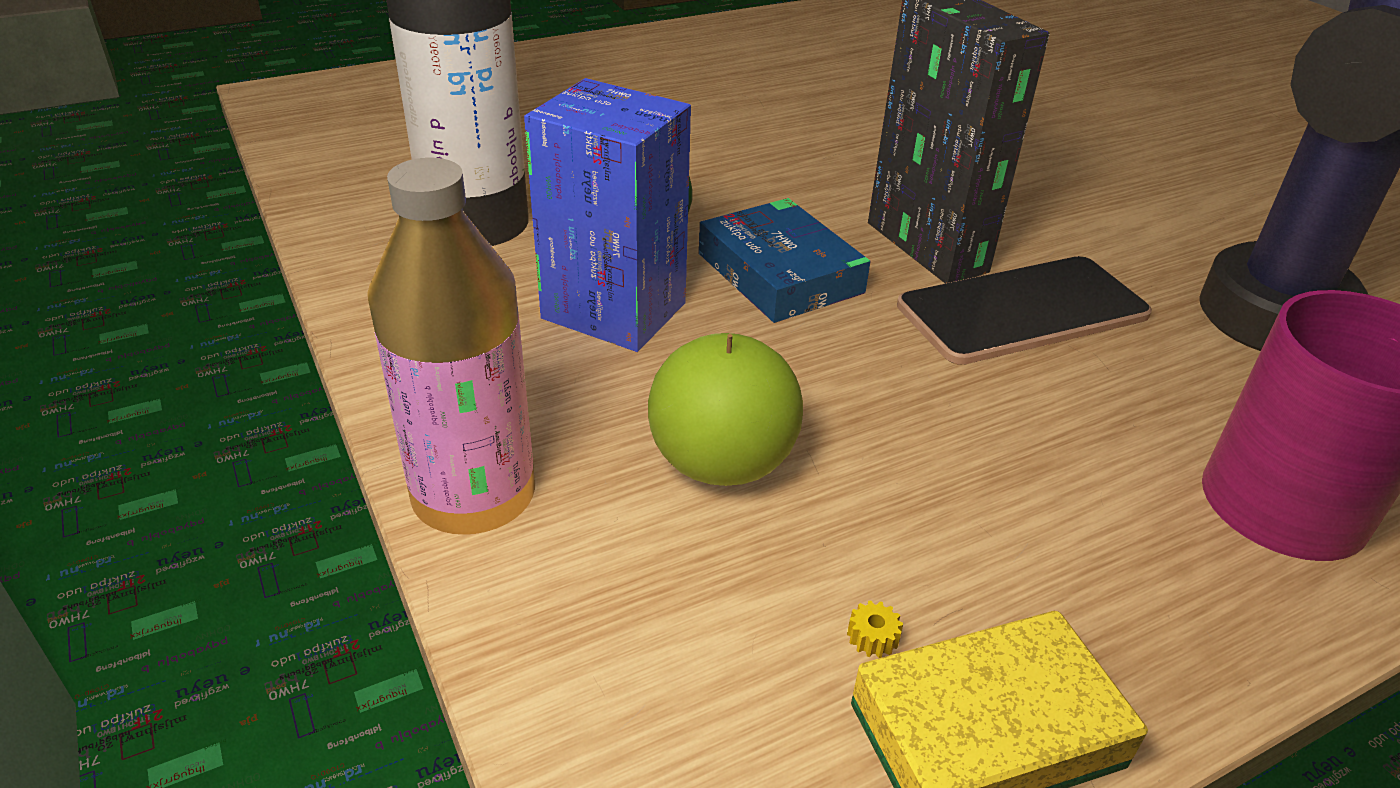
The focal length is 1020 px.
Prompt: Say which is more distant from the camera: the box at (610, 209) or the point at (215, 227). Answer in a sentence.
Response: The point at (215, 227) lies farther out.

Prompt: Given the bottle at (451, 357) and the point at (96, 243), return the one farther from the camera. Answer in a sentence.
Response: The point at (96, 243) is the more distant one.

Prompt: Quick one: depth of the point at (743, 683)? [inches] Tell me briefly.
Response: Roughly 17.5 inches from the viewpoint.

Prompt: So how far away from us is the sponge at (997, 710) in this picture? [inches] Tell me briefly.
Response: Roughly 15.9 inches from the viewpoint.

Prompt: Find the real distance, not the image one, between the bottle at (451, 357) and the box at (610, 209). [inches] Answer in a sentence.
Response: It comes to 6.7 inches.

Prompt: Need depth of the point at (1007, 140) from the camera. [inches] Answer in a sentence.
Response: The camera is 25.2 inches from the point at (1007, 140).

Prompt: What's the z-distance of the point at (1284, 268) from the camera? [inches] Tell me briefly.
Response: Roughly 24.8 inches.

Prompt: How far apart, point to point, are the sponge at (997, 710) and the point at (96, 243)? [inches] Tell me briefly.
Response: Around 86.4 inches.

